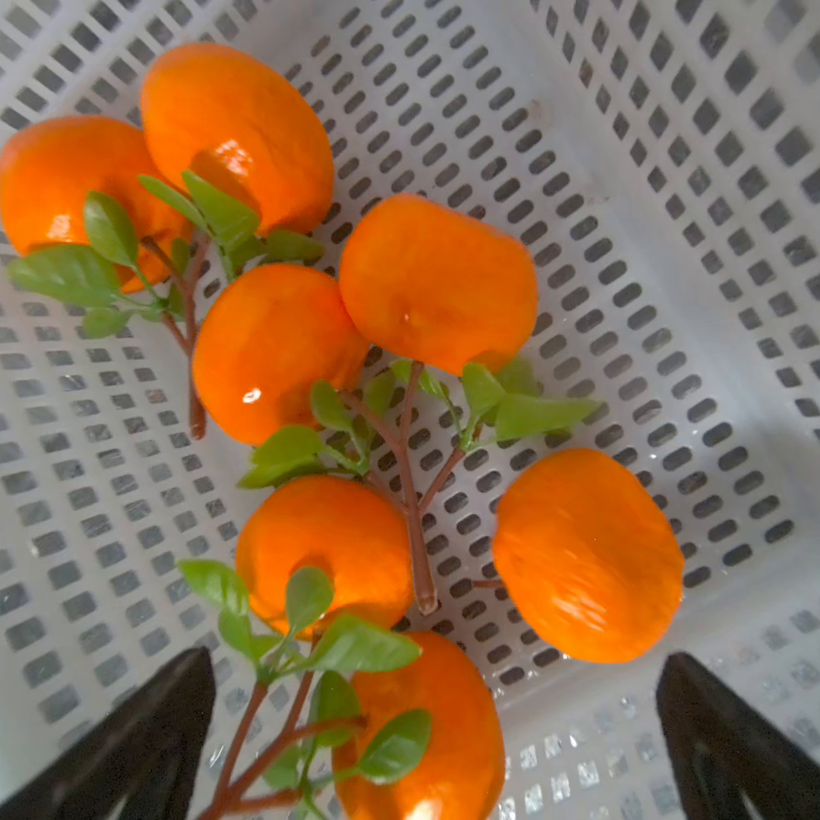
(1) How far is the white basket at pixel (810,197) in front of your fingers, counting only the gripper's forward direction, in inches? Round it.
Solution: Roughly 2 in.
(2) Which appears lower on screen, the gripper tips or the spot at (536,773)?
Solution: The spot at (536,773).
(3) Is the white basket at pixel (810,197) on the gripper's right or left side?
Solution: Right.
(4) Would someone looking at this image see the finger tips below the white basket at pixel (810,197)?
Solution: Yes.
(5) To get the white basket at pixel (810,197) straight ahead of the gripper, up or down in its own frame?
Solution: Up.
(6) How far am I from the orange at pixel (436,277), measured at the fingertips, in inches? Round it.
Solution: Roughly 4 in.
